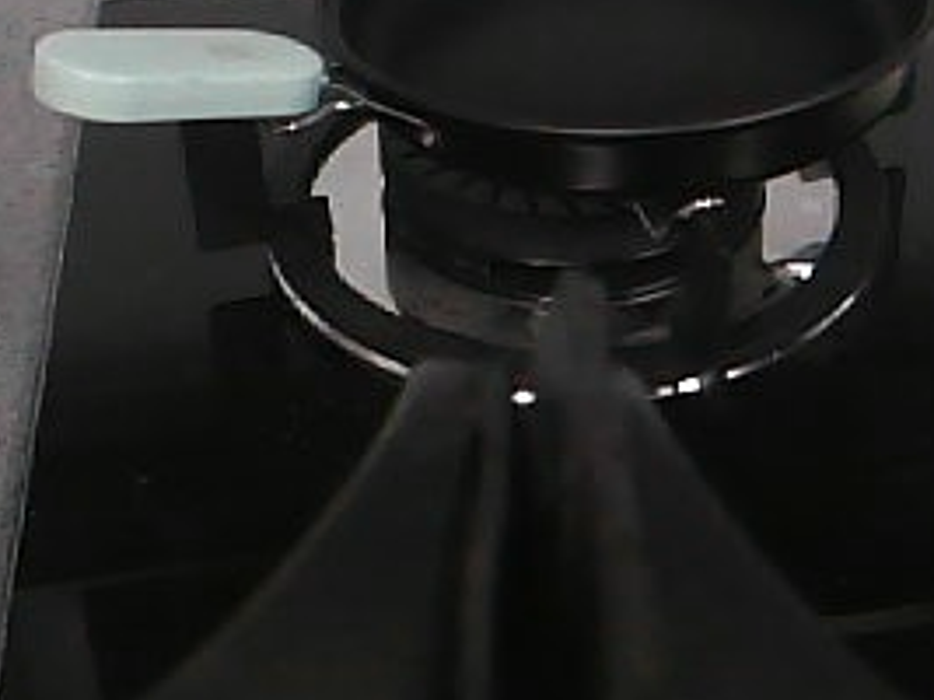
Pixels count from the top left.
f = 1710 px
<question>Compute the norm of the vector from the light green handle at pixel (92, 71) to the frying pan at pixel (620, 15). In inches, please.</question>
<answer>7.1 in</answer>
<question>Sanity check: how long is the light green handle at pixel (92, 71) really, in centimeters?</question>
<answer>6.3 cm</answer>
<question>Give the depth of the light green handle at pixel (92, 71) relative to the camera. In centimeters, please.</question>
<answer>35.5 cm</answer>
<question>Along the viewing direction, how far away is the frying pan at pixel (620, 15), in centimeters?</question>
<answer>49.1 cm</answer>
